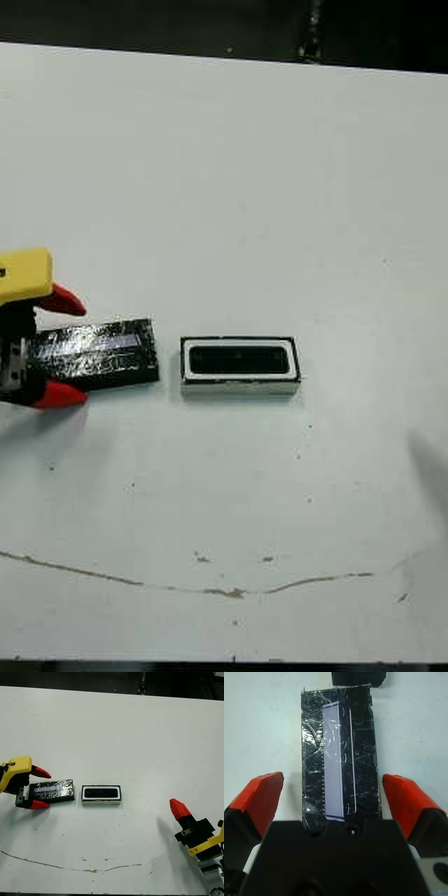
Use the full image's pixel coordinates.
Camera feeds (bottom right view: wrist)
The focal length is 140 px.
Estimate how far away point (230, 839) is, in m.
0.069
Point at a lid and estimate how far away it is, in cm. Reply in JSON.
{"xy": [338, 756], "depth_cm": 10.2}
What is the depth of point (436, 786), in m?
0.116
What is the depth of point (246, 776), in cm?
14.7
